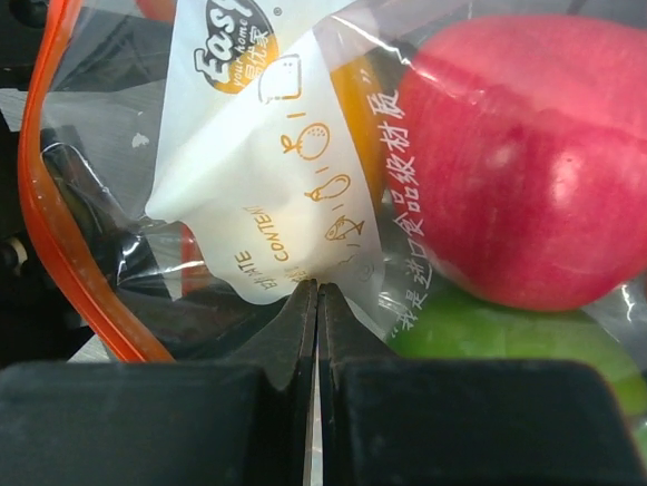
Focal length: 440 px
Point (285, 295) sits 148 millimeters from the camera.
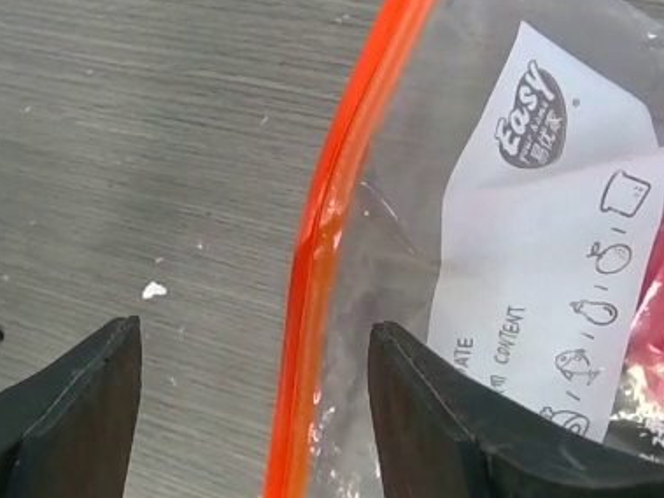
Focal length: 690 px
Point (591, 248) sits 171 millimeters from the camera.
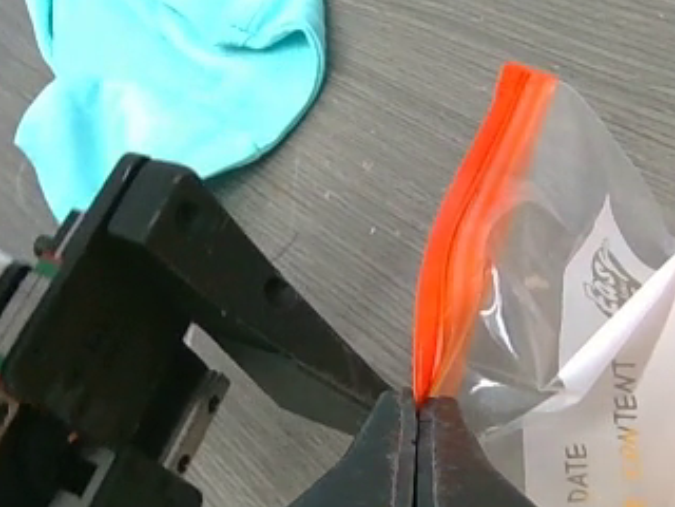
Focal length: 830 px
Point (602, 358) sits 155 millimeters from the camera.
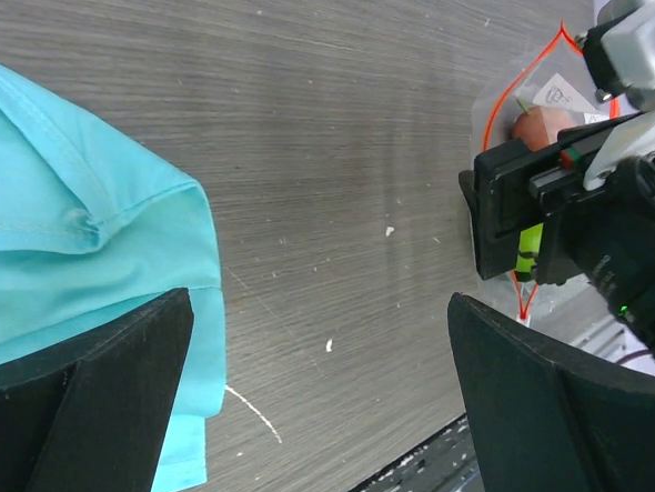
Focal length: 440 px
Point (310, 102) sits 306 millimeters from the camera.
